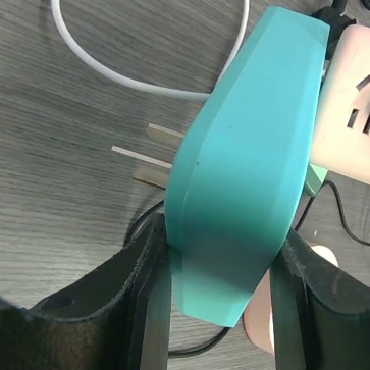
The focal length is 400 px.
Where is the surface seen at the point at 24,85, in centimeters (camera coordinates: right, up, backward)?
(-7.5, 4.7, -19.7)

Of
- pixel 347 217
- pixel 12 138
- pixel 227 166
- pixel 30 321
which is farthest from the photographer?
pixel 347 217

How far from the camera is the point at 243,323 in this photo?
0.33 m

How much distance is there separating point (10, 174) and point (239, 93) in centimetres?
13.4

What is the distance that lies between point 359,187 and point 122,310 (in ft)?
1.31

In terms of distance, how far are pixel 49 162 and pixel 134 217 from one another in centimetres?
6.1

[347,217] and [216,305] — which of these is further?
[347,217]

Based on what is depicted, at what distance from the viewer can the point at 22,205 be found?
205 millimetres

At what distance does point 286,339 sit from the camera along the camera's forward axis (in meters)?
0.10

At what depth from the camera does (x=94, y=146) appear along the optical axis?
8.79 inches

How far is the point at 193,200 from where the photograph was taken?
0.09 metres

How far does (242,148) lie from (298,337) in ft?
0.14

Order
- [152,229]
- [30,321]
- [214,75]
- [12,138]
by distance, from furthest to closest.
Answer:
1. [214,75]
2. [12,138]
3. [152,229]
4. [30,321]

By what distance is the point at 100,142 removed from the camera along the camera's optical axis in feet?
0.74

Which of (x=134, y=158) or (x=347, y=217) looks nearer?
(x=134, y=158)

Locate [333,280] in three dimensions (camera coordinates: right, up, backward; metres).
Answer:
(0.032, -0.021, -0.084)

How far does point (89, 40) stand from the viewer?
0.21 m

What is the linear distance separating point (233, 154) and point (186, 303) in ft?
0.24

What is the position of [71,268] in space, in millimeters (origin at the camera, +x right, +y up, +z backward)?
(-61, -46, -227)

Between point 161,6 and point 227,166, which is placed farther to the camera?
point 161,6

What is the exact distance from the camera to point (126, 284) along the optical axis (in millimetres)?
86

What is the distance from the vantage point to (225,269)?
0.11 metres
